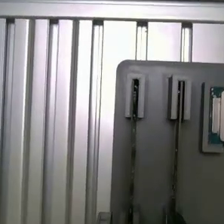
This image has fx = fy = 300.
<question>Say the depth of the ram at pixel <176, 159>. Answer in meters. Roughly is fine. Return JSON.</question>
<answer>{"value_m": 0.25}</answer>
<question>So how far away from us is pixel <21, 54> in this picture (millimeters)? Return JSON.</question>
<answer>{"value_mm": 261}</answer>
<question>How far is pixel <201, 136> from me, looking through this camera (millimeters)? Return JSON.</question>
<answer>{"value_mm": 245}</answer>
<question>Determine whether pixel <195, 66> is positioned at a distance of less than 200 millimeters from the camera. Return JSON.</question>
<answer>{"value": false}</answer>
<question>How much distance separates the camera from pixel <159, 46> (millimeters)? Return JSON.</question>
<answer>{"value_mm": 257}</answer>
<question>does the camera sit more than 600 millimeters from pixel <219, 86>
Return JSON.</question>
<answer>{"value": false}</answer>
